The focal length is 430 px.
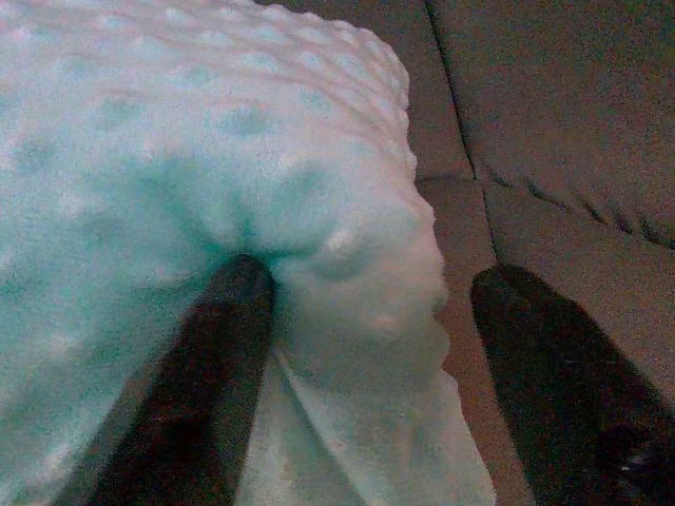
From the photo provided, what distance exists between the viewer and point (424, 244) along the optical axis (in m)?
0.092

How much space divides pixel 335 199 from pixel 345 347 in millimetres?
32

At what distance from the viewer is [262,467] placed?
0.098 metres

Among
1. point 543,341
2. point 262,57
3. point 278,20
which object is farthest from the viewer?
point 278,20

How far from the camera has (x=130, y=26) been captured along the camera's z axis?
0.120m

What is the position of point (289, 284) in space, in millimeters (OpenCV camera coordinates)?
(-11, 8, 94)

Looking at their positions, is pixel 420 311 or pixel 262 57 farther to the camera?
pixel 262 57

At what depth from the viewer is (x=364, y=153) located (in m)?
0.095

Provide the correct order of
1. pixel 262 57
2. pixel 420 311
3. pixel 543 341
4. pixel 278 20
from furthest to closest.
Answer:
pixel 278 20
pixel 262 57
pixel 420 311
pixel 543 341

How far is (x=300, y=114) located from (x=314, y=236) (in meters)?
0.029

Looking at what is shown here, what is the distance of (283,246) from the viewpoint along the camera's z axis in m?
0.090

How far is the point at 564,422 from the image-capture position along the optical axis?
2.58 inches

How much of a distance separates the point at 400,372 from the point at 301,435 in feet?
0.091

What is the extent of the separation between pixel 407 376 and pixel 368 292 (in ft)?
0.075

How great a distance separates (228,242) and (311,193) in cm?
2.1

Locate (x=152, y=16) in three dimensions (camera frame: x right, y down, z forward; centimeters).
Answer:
(-5.9, -7.4, 13.4)

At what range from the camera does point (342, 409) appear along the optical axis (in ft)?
0.318

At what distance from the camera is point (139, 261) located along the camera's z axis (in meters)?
0.086

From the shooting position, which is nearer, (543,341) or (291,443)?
(543,341)

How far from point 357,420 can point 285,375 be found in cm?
2.0

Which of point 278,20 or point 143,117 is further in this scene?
point 278,20

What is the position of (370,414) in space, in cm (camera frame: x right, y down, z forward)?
(0.7, 3.8, 9.7)

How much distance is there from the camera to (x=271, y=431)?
0.099m
